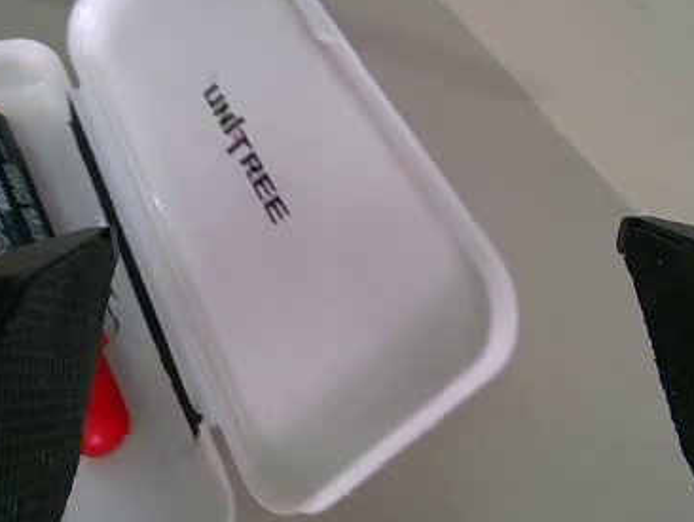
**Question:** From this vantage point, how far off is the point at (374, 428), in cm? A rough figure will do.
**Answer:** 17 centimetres.

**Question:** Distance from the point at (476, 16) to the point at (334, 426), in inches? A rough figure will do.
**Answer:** 11 inches.

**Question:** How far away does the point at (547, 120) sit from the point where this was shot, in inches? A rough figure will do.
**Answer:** 14 inches.

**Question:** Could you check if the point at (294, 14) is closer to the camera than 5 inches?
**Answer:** No.

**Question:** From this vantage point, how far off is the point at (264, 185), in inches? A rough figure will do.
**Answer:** 8 inches.

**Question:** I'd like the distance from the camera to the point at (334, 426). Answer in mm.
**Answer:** 185 millimetres.

